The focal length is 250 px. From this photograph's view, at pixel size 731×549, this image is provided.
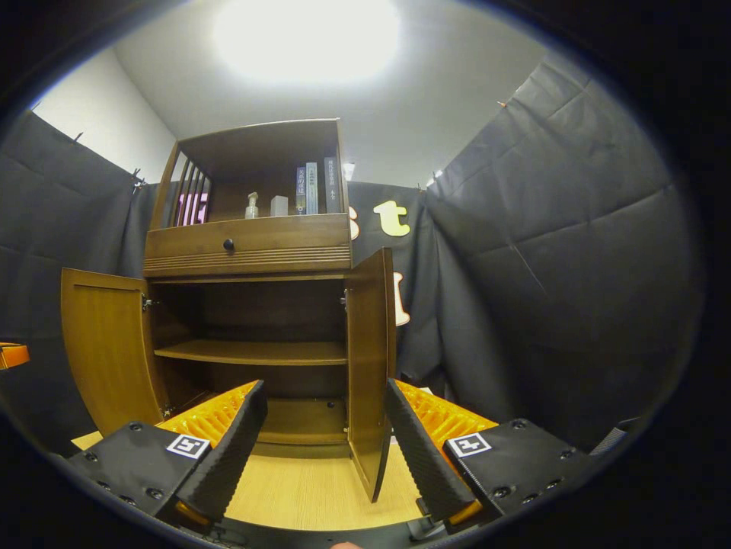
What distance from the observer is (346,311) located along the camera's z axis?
532 millimetres

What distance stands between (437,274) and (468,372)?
621 millimetres

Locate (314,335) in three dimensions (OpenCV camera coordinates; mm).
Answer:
(-186, 258, 868)

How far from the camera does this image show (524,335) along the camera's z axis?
0.71 metres

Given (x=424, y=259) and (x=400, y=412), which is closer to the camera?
(x=400, y=412)

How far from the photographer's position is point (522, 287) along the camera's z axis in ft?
2.39

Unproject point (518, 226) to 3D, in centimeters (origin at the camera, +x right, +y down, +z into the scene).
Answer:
(54.9, -18.9, 73.7)

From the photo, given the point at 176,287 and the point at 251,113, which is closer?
the point at 176,287

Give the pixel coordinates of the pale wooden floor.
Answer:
(309, 491)

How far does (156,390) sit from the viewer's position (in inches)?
15.82

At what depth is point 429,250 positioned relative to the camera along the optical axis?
139.5 cm

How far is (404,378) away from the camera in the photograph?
119.3 centimetres

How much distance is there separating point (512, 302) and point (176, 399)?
45.80 inches

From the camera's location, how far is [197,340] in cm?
67.2

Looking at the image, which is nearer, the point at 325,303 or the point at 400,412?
the point at 400,412

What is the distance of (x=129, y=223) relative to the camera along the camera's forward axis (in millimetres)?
857

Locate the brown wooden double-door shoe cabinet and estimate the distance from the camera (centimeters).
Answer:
(253, 305), 82.4 centimeters

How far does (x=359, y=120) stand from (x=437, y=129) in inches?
28.52

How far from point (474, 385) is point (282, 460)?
838 mm
